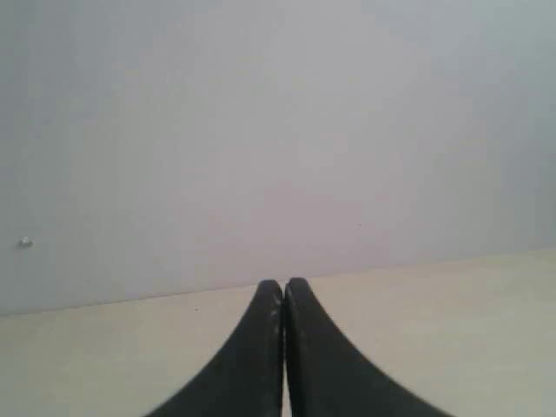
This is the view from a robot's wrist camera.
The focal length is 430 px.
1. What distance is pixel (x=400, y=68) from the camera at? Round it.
Roughly 0.64 m from the viewpoint.
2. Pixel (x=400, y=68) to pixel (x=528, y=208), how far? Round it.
0.31 m or so.
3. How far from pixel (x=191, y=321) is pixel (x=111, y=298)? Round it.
~0.19 m
